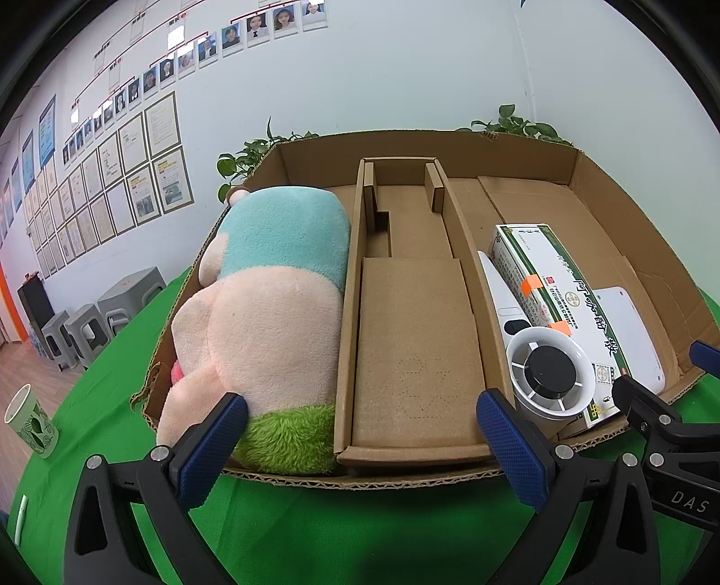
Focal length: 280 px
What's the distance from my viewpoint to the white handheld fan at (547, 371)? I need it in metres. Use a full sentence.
The range from the camera to the white handheld fan at (547, 371) is 0.116 m.

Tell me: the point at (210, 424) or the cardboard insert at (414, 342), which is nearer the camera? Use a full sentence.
Between the cardboard insert at (414, 342) and the point at (210, 424), the nearer to the camera turns out to be the point at (210, 424).

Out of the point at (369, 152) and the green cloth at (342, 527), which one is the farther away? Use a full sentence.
Of the point at (369, 152) and the green cloth at (342, 527), the more distant from the viewpoint is the point at (369, 152).

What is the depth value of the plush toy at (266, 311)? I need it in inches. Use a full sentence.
The z-distance from the camera to the plush toy at (266, 311) is 4.7 in.

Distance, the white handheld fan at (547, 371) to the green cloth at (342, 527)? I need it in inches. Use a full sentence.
A string stretched from the white handheld fan at (547, 371) to the green cloth at (342, 527) would measure 5.8 in.

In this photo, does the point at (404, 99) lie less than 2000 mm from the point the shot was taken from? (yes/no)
yes

